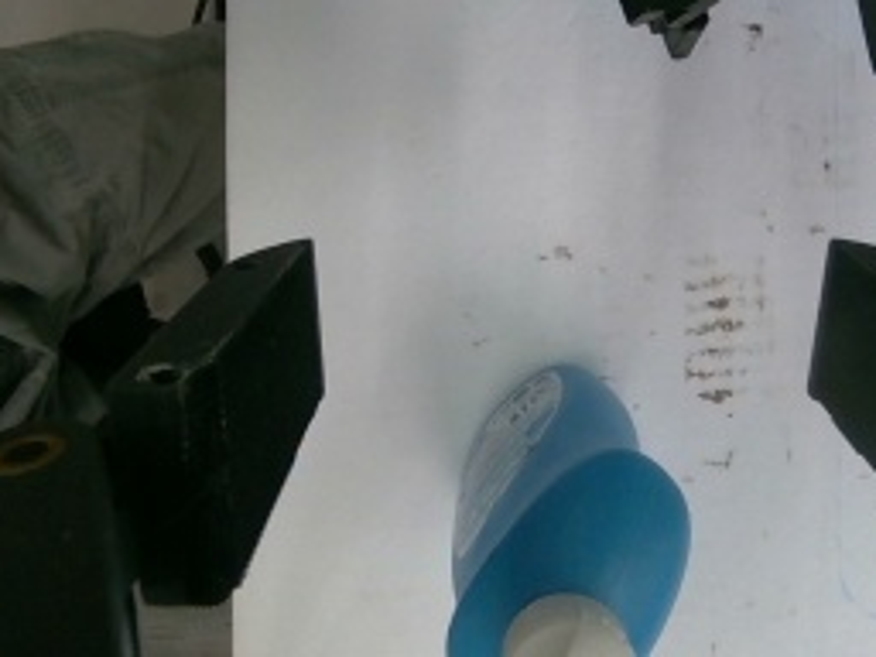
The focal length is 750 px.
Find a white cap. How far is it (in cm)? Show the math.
Position in the image: (552, 621)
Opposite edges: (511, 626), (617, 626)
Apparent span = 617 − 511 = 106 px
True span ≈ 2.6 cm
Distance from the camera = focal length × true span ÷ apparent span = 750 × 2.6 ÷ 106 = 18.4 cm
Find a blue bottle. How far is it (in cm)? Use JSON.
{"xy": [573, 525], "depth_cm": 20.0}
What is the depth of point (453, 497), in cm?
36.2
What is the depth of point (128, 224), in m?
0.475
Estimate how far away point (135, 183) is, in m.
0.463
